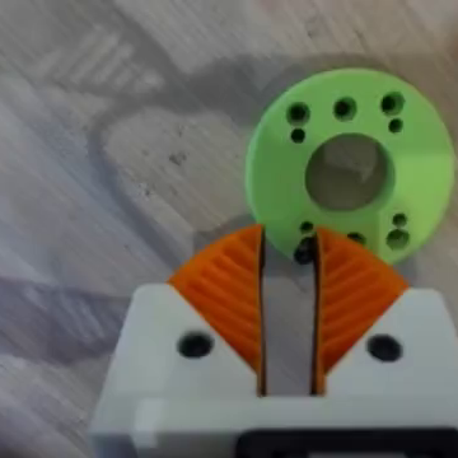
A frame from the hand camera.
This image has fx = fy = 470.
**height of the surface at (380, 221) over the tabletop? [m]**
0.017 meters

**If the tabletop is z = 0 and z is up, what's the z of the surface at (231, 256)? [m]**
0.077 meters

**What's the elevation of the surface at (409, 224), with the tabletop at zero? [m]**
0.017 meters

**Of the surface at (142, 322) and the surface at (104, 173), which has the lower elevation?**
the surface at (104, 173)

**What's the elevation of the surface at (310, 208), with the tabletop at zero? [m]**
0.016 meters

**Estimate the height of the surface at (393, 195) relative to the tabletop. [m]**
0.017 meters

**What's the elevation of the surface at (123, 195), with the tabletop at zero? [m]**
0.000 meters

